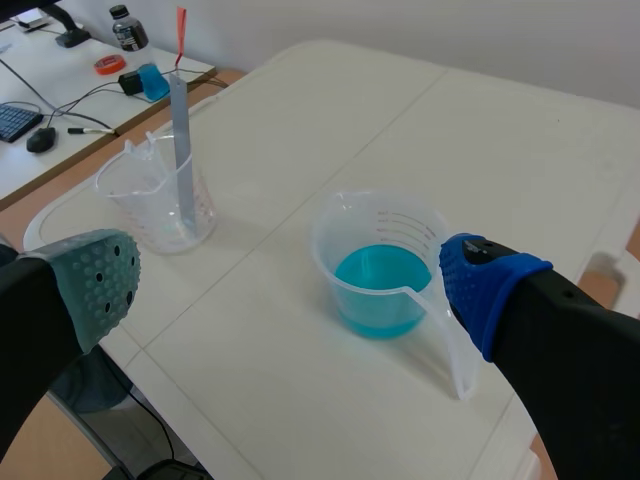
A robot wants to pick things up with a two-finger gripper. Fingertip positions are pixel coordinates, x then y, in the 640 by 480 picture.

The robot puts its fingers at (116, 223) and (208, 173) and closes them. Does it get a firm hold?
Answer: Yes

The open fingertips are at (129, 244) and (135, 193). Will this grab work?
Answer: Yes

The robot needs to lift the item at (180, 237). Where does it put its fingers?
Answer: [[115, 225], [211, 180]]

